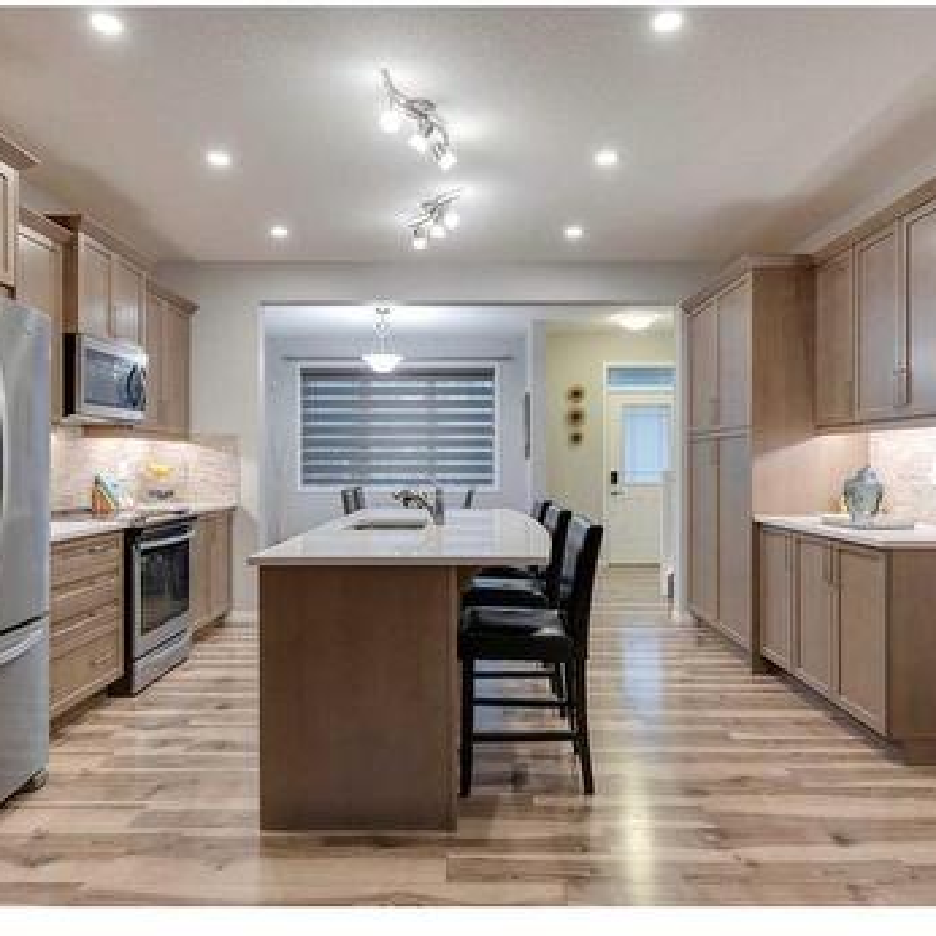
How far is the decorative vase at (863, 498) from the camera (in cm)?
396.5
